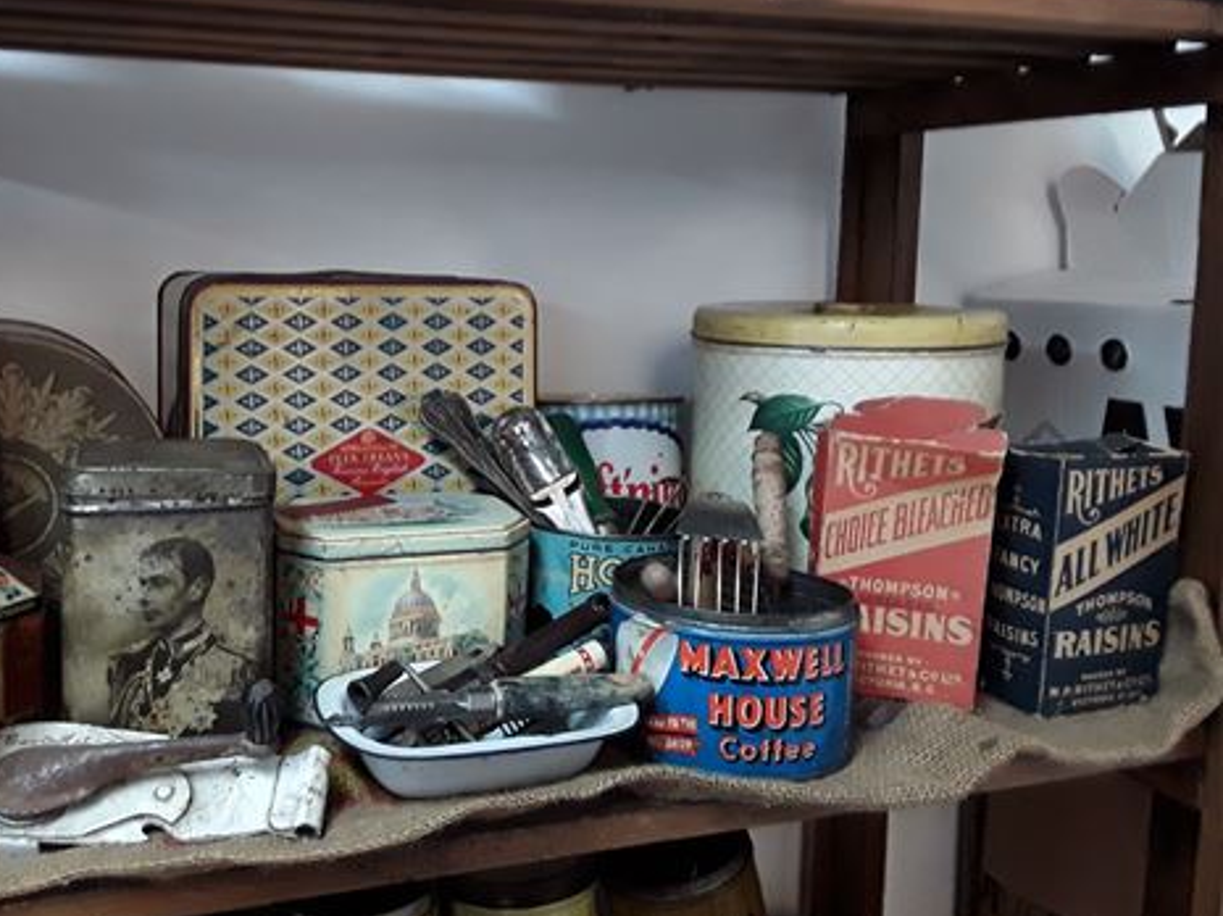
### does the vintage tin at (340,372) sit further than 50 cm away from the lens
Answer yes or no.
Yes

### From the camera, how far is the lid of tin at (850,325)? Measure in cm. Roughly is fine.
100 cm

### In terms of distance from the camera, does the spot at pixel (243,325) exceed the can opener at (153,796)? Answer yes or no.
Yes

